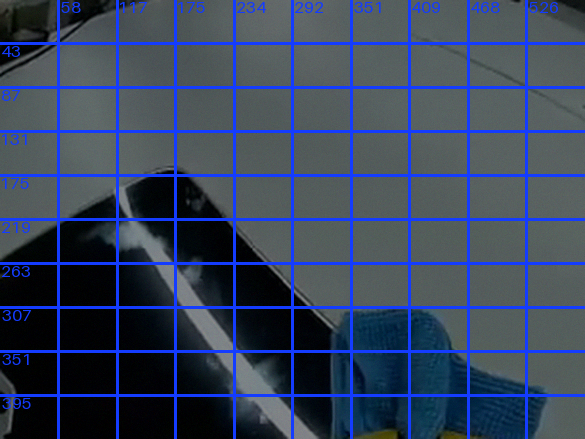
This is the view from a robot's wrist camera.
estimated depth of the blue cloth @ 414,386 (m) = 0.105
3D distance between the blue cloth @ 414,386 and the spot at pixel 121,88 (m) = 0.348
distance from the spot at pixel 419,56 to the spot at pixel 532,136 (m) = 0.171
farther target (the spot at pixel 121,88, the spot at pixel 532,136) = spot at pixel 121,88
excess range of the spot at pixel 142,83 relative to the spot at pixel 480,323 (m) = 0.190
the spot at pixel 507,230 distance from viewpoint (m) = 0.195
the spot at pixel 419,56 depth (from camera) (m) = 0.393
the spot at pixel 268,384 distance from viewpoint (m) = 0.134
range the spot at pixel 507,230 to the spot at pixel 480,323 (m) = 0.068
